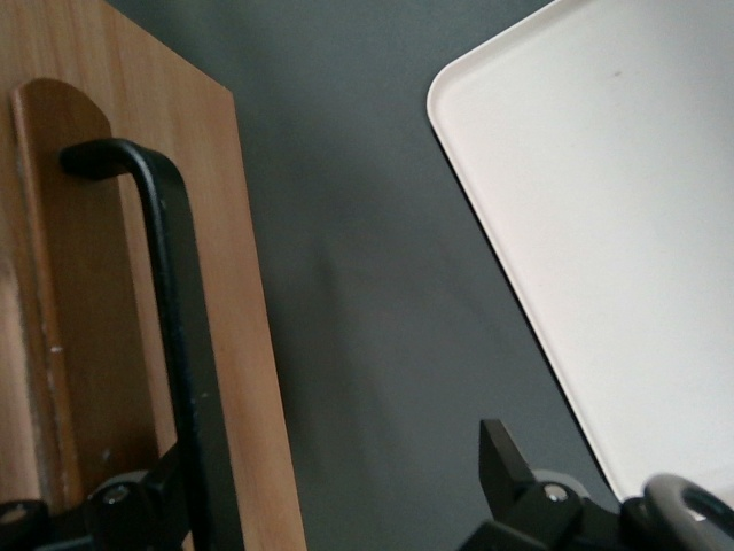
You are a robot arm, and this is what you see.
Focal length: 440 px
(1) I'd like the distance from the camera to the surface at <634, 366>. Report lengths in inches. A rough figure will do.
Solution: 13
(2) I'd like the distance from the camera to the surface at <301, 147>. Report lengths in inches. A rough figure will do.
Solution: 15
(3) I'd like the distance from the camera to the surface at <699, 107>. Report lengths in inches. A rough figure will do.
Solution: 12
(4) I'd like the distance from the camera to the surface at <491, 436>. Report lengths in inches. A rough figure will do.
Solution: 5
(5) I'd like the distance from the camera to the surface at <63, 144>. Report lengths in inches. A rough figure will do.
Solution: 5
